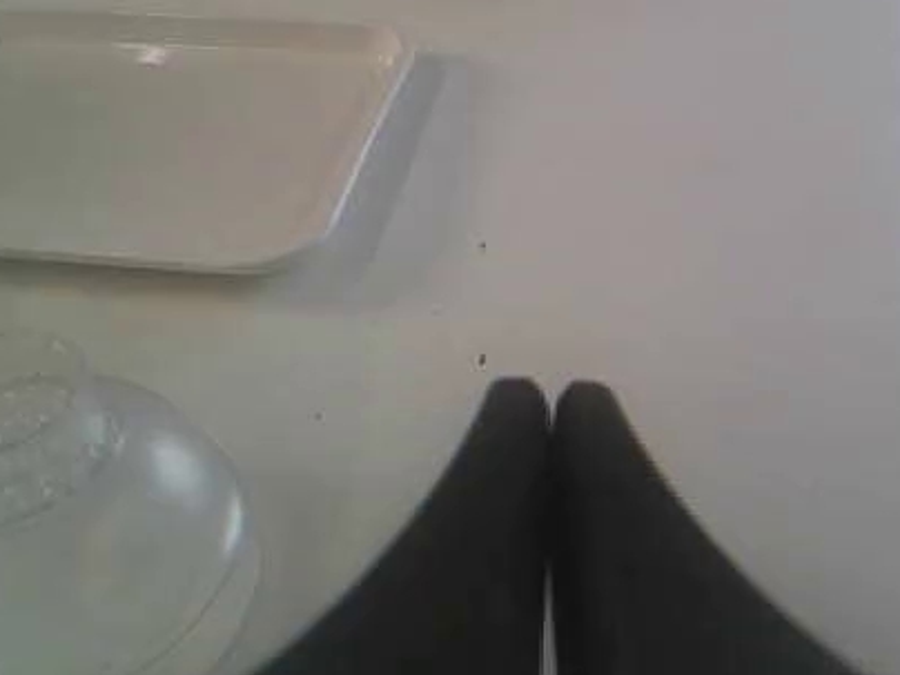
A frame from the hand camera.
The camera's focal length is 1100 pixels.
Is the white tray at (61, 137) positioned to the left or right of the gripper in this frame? Left.
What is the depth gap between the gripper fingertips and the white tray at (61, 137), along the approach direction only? 33.7cm.
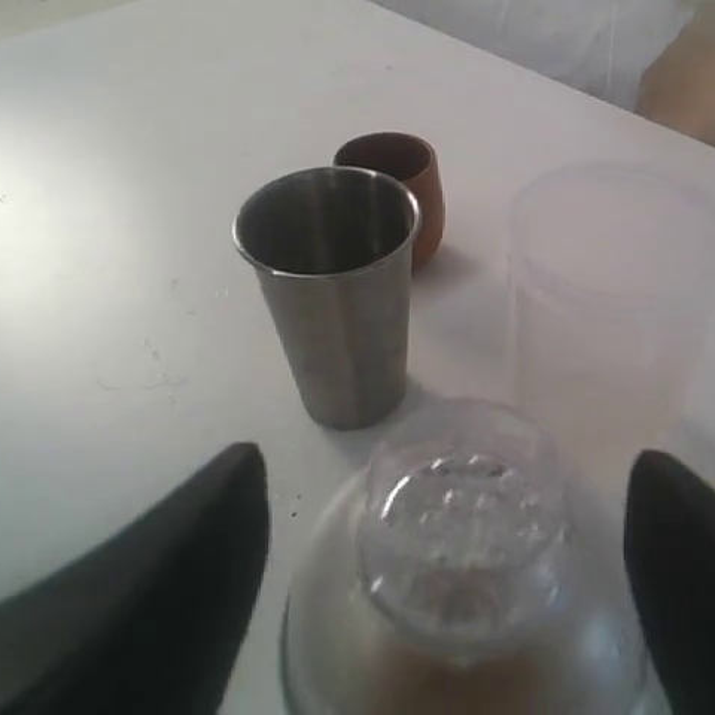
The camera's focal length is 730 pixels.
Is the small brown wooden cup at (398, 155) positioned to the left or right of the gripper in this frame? Left.
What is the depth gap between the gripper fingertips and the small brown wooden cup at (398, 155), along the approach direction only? 40.0cm.
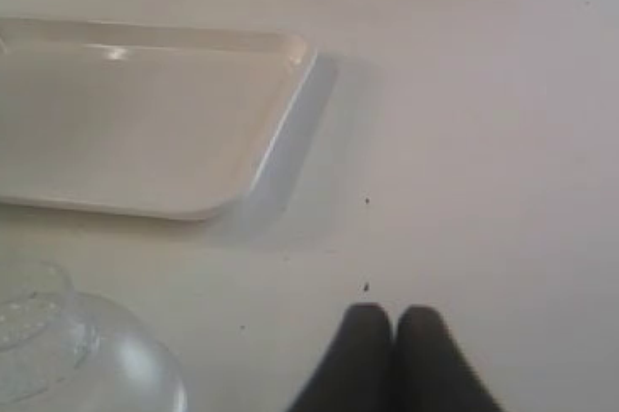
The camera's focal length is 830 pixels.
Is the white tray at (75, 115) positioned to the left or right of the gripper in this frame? Left.
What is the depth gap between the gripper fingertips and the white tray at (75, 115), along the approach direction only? 34.0cm.
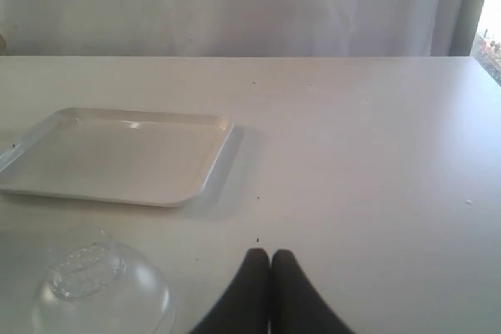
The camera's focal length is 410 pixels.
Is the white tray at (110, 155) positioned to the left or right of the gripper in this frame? Left.
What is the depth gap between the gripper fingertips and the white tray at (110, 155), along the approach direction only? 34.1cm.
